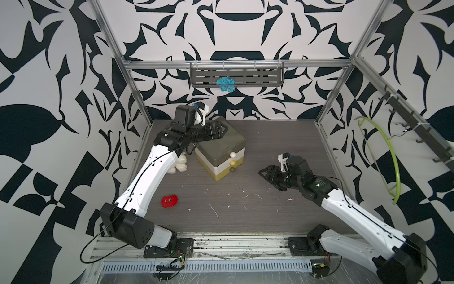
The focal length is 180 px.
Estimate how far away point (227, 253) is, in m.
0.742
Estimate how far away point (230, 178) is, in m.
0.959
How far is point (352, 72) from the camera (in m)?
0.963
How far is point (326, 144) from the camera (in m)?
1.167
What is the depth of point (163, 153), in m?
0.483
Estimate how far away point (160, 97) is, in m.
1.125
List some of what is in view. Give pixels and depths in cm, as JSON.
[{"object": "green cable loop", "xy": [358, 119], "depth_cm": 88.6}, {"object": "grey hook rail", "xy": [397, 103], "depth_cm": 66.0}, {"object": "teal yarn ball", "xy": [225, 83], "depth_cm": 93.1}, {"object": "red strawberry toy", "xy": [169, 200], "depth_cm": 84.7}]
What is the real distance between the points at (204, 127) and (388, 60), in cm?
81.5
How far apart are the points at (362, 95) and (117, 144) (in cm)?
127.1
